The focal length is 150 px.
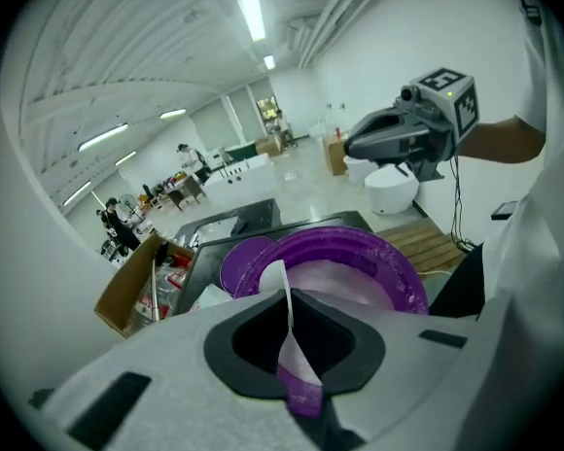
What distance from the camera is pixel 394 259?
11.7 cm

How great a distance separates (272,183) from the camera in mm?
2776

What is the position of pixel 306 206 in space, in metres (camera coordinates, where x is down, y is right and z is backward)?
(-0.295, 0.387, -2.250)

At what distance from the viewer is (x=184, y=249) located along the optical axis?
29.18 inches

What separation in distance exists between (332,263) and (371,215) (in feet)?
6.173

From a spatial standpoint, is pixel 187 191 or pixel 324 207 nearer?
pixel 324 207

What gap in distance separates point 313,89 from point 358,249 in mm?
5363

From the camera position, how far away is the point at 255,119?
445.0 centimetres

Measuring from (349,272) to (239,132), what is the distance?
592.6 centimetres

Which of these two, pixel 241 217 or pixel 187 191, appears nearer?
pixel 241 217

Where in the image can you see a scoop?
(297, 370)

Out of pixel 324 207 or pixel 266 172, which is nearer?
pixel 324 207

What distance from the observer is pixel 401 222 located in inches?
57.43

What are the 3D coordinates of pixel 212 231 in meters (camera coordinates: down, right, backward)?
(0.056, -0.575, -1.154)

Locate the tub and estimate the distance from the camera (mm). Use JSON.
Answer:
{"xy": [354, 262], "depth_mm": 166}

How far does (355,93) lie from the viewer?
1.968 meters

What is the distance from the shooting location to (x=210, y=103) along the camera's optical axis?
12.852ft

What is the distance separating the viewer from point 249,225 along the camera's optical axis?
0.956 meters

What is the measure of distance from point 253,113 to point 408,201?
531.2 centimetres
